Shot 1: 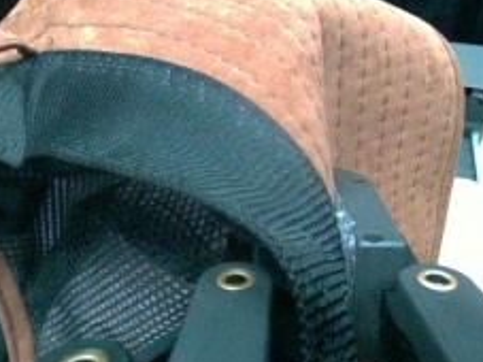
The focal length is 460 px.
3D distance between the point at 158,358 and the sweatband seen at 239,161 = 34 mm
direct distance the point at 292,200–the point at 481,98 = 2240 mm
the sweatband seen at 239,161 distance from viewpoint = 80 mm
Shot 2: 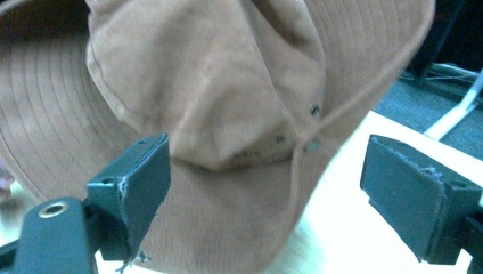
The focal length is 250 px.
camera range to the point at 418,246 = 69 mm
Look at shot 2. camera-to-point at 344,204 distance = 315 mm
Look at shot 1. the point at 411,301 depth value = 67 mm
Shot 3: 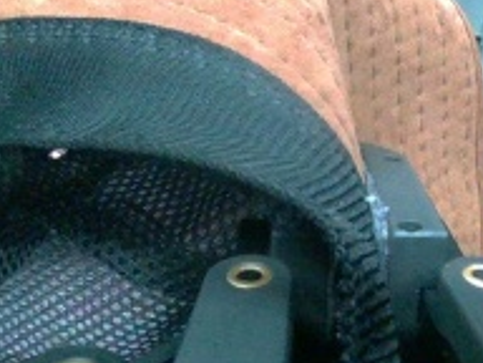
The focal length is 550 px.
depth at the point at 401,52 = 132 mm
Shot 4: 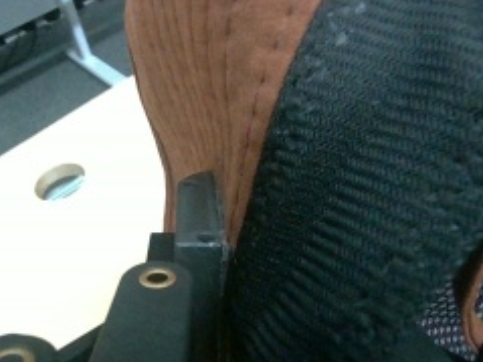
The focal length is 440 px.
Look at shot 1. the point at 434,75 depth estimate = 152 mm
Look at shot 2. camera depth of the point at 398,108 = 1427 mm
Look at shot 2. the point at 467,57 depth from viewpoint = 1491 mm
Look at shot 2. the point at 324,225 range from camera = 294 mm
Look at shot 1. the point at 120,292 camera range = 117 mm
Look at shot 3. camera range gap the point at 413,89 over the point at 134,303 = 26 mm
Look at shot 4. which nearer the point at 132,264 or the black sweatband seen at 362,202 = the black sweatband seen at 362,202
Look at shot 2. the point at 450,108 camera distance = 1400 mm
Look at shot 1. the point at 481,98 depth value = 2014 mm
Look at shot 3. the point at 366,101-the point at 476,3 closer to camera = the point at 366,101
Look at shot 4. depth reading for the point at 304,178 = 71 mm
